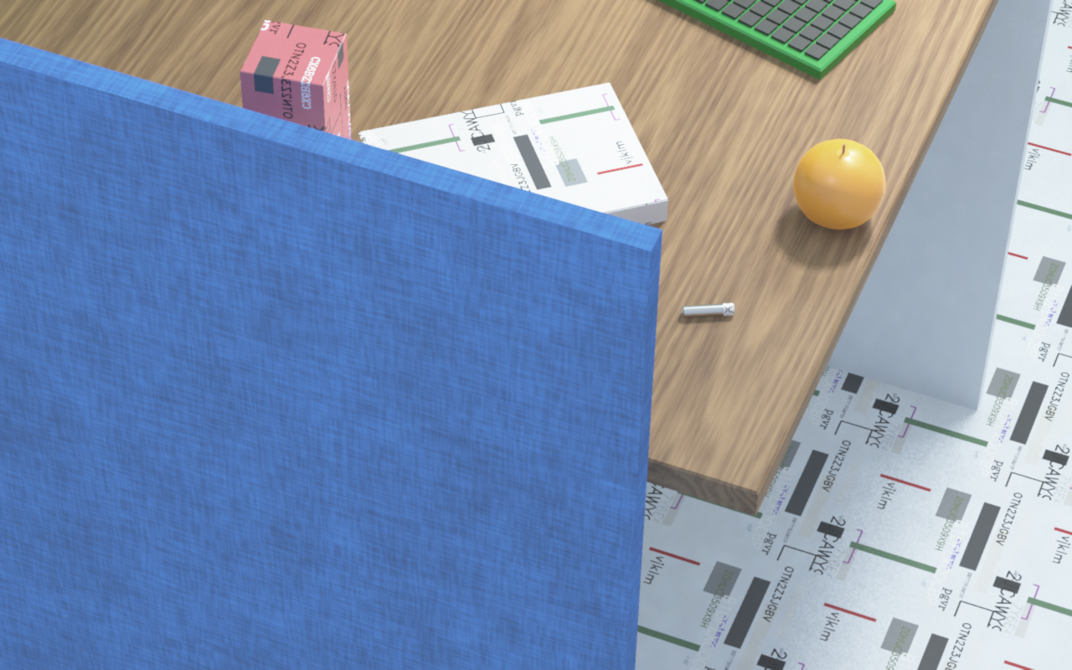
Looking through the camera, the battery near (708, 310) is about 2.54 m away.
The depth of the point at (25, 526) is 2.22 m.
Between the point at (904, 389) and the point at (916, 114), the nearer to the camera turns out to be the point at (916, 114).
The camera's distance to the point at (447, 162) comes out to 2.64 m.
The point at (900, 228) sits 3.51 m from the camera.
